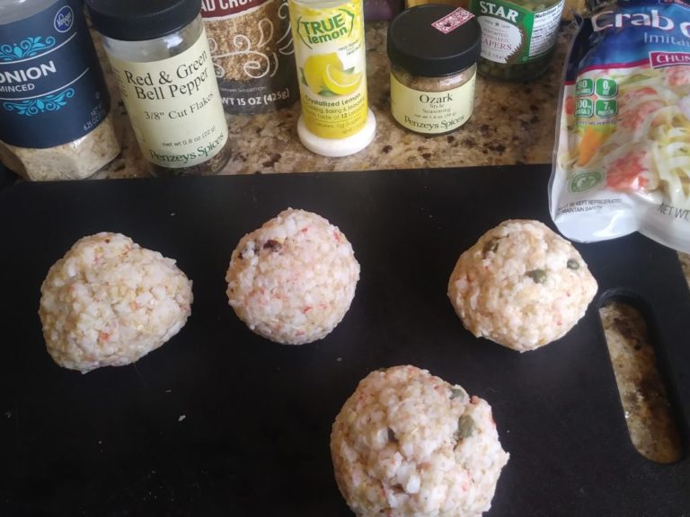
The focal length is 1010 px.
camera depth of the crab meat ball seen at 415,448: 38.9 cm
d(the crab ball seen at 520,286, the raw crab ball mixture seen at 110,302): 17.5 cm
sensor-to-ozark seasoning jar seen at 433,67 distance: 47.8 cm
depth to the spot at 62,176: 51.1 cm
the raw crab ball mixture seen at 110,302 camera depth: 43.1 cm
the crab meat ball seen at 415,448 to the ozark seasoning jar seen at 433,67 straight line: 18.7 cm
lens-to-crab ball seen at 520,286 distance: 42.7 cm
the spot at 62,176 to the spot at 282,415 dist: 17.6 cm
